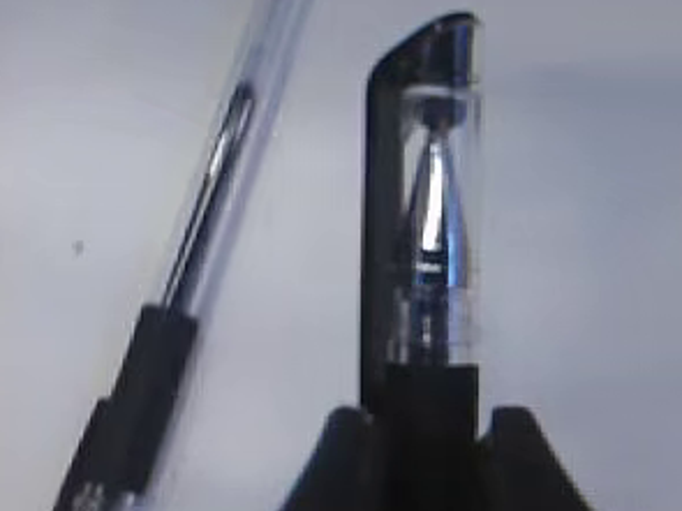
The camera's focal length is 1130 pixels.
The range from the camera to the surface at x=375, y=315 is 116 mm.
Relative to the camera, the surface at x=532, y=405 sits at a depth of 201 mm.
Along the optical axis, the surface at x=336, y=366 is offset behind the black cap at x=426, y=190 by 87 mm.
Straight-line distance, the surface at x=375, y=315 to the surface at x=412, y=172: 15 mm.
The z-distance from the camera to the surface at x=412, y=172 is 115 mm.
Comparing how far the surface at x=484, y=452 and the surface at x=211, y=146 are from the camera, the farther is the surface at x=211, y=146.
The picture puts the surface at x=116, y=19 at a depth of 217 mm.
